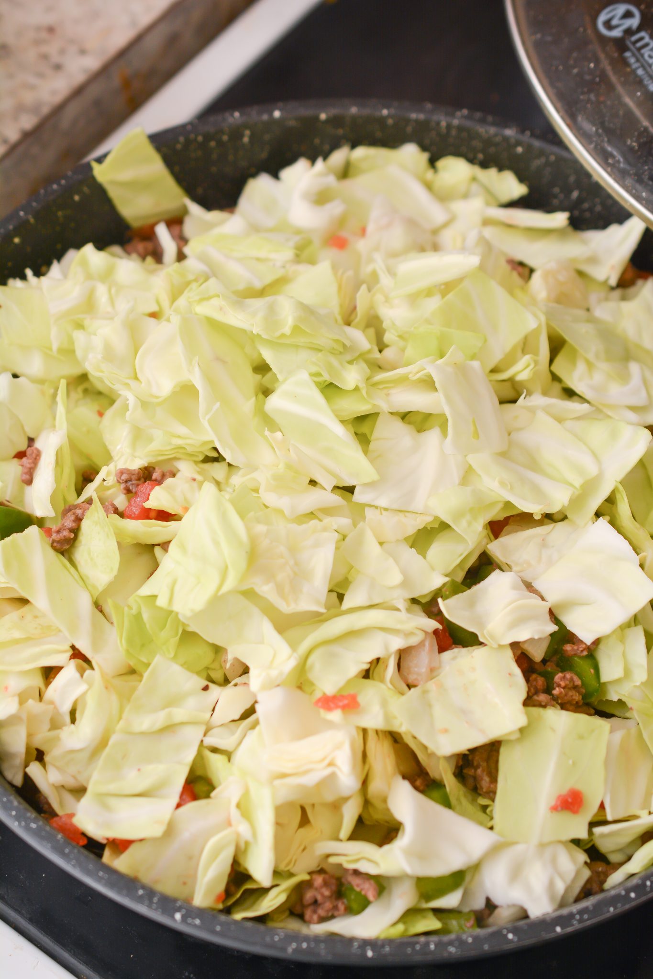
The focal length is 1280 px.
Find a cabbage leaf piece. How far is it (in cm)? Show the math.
Position in the image: (148, 756)
Edge pixels: (105, 838), (189, 674)
Apparent size = sqrt((189 - 105)**2 + (838 - 674)**2) = 184 px
Real size ~ 6.0 cm
Depth = focal length * real size / apparent size = 1280 * 6.0 / 184 = 41.7 cm
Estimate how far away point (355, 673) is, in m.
0.418
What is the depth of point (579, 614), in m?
0.440
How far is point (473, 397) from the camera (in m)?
0.455
